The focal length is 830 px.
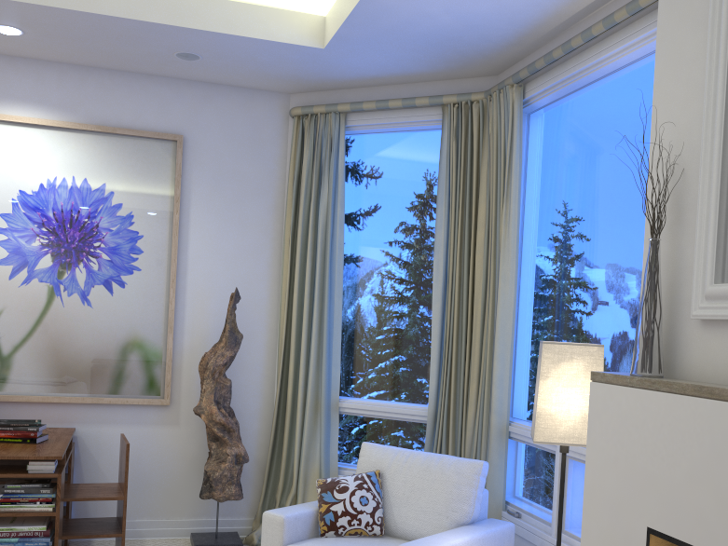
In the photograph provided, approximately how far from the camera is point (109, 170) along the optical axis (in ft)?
14.6

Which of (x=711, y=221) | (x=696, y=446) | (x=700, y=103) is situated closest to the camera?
(x=696, y=446)

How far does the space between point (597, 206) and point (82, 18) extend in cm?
236

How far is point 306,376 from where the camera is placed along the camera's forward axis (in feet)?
14.7

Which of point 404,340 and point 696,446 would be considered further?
point 404,340

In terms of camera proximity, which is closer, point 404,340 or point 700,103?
point 700,103

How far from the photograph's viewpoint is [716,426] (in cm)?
172

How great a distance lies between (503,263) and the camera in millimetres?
3807

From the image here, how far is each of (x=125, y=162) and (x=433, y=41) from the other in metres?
1.79

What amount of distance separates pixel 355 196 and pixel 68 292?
1606mm

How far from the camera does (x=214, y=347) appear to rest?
4403mm

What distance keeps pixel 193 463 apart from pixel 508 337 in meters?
1.92

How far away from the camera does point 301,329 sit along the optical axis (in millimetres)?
4546

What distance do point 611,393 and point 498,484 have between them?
1.74 m

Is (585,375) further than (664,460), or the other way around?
(585,375)

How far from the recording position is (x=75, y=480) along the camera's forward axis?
433 cm

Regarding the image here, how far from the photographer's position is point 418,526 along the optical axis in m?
3.26

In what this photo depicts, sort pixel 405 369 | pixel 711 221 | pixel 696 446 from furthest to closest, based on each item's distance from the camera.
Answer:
pixel 405 369, pixel 711 221, pixel 696 446

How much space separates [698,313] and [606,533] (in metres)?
0.62

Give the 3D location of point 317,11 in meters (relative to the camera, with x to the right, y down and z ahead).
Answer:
(-0.22, -1.25, 4.08)

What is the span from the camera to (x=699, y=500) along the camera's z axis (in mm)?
1746

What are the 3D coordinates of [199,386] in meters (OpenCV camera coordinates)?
(-0.90, 0.62, 4.53)

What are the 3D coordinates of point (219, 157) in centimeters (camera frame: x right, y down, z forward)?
(-79, -63, 462)
